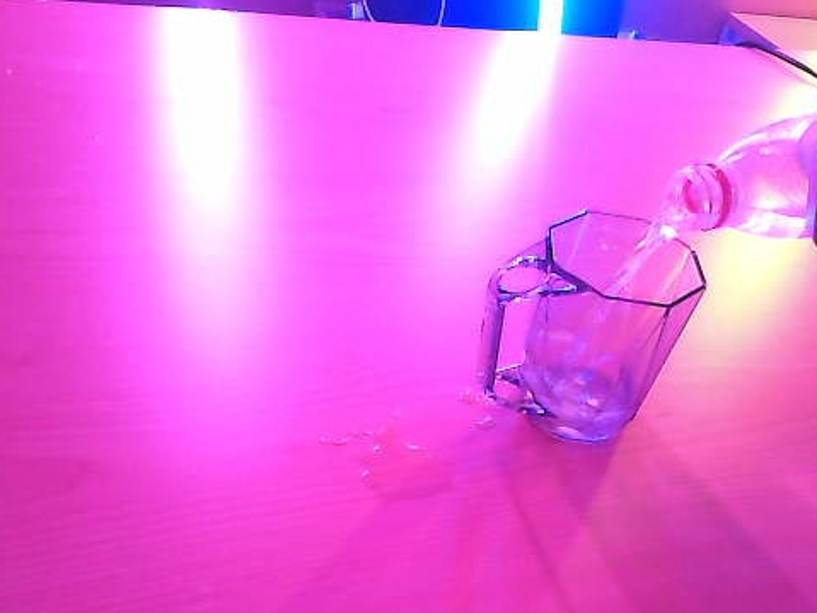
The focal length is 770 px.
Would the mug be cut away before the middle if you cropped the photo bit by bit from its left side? no
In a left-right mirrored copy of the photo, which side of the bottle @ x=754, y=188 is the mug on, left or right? right
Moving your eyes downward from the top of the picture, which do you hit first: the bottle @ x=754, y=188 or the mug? the bottle
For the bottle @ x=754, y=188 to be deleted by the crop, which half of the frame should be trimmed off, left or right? right
